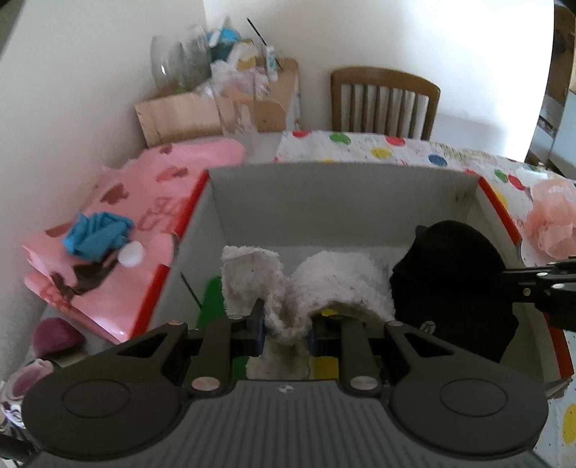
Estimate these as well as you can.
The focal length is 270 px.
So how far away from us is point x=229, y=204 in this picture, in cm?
26.6
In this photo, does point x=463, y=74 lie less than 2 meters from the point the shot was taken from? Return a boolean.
True
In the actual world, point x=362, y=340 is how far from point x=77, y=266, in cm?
35.3
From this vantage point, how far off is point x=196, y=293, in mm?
214
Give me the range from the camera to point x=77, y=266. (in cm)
27.4
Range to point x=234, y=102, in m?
0.421
